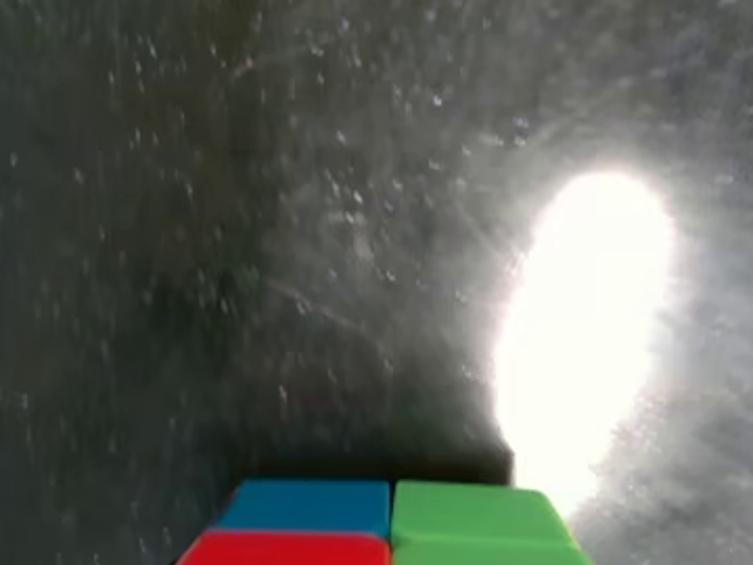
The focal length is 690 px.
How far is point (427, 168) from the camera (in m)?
0.112
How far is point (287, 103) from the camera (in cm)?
11.0
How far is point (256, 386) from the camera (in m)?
0.117
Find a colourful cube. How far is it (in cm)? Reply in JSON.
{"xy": [444, 513], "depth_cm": 10.0}
